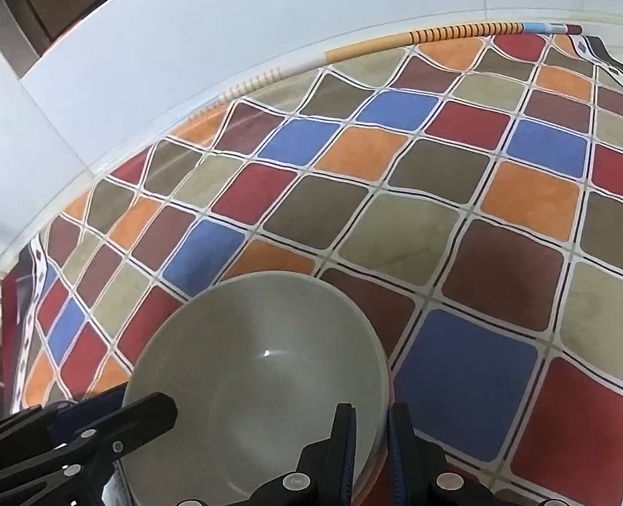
is the spot at column 296, row 25 more distant from the lens than the spot at column 487, row 314
Answer in JSON.
Answer:
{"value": true}
Which of these is closer to the viewer: the spot at column 239, row 272 or the spot at column 375, row 120? Answer in JSON.
Answer:
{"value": "spot at column 239, row 272"}
Tell which is farther away: the spot at column 378, row 200 or the spot at column 550, row 296. Answer in JSON.
Answer:
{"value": "spot at column 378, row 200"}
Report the depth value at the spot at column 124, row 504. Give it in inches. No need to be exact. Answer in JSON.
Answer:
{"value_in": 6}
need distance the spot at column 124, row 504 to the spot at column 550, row 296
Give it in inches. No need to be exact. Answer in JSON.
Answer:
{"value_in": 11}
How far is it from the spot at column 378, row 200 over to the spot at column 239, row 272? Give it in inches. No need to be exact. Answer in JSON.
Answer:
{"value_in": 4}
I'm wondering how far the spot at column 487, row 314 is from the spot at column 375, row 120. Give it in inches. No need to be exact. Answer in JSON.
Answer:
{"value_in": 9}
